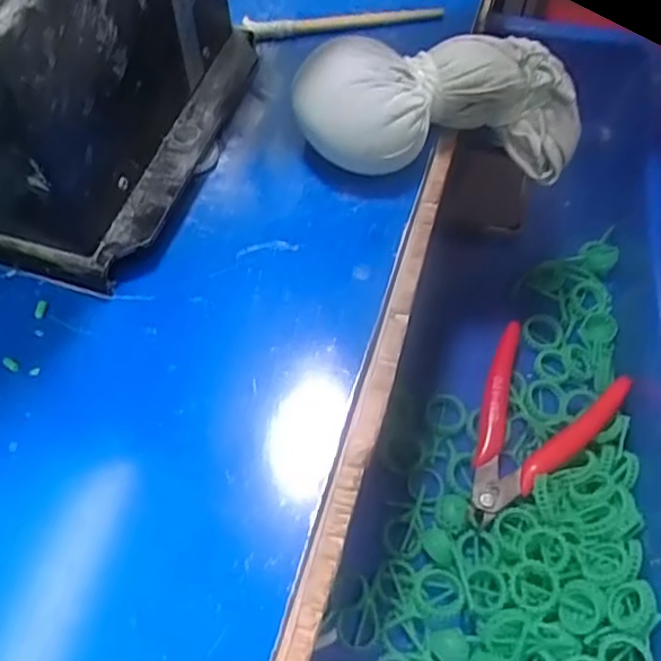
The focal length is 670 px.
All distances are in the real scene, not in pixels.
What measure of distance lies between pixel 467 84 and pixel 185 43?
123mm

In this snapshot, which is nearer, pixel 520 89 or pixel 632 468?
pixel 520 89

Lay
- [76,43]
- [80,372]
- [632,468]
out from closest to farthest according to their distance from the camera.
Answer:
[76,43] → [80,372] → [632,468]

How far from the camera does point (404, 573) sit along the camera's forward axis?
342mm

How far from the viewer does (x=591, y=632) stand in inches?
12.70

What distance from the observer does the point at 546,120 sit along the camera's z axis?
317 millimetres

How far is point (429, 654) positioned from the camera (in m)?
0.32

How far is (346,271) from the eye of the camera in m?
0.28

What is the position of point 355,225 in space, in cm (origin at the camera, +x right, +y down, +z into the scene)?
(1.1, -4.6, 29.3)

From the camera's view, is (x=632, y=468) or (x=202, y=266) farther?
(x=632, y=468)

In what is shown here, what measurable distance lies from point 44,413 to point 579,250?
0.35m

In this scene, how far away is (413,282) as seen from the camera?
281mm

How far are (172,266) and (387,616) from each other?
0.20m

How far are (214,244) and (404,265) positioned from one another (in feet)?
0.26

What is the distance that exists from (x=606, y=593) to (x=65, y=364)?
0.27m

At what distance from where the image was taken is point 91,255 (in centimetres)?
26.7

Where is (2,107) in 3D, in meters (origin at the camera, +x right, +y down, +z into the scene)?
(-0.096, -0.065, 0.197)

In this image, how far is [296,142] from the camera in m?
0.31

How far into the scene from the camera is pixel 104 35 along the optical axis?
227mm

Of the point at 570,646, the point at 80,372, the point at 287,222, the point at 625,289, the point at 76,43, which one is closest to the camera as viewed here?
the point at 76,43

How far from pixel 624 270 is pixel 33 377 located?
0.35m

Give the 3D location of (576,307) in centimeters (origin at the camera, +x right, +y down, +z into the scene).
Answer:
(15.8, -1.5, 43.3)

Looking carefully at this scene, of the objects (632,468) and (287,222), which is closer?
(287,222)
